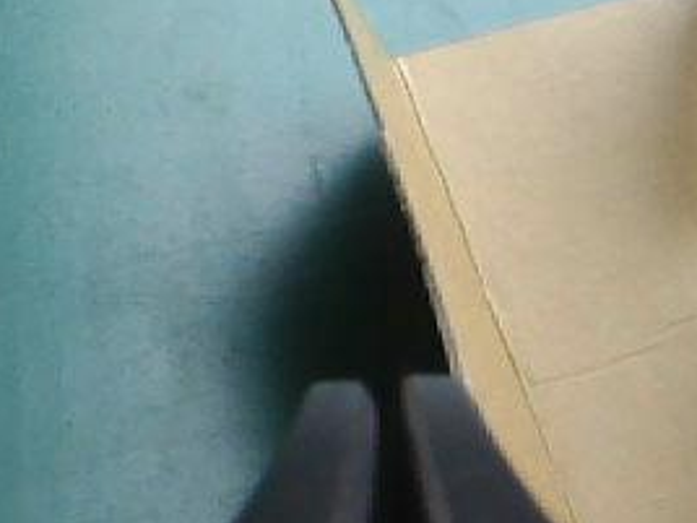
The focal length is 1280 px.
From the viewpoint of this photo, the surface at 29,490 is 33 centimeters away.
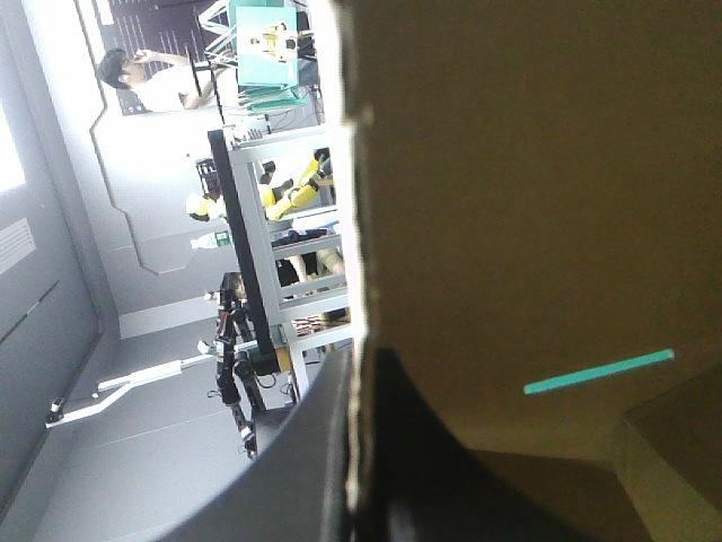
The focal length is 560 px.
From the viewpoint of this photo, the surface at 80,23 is 469 centimeters away.
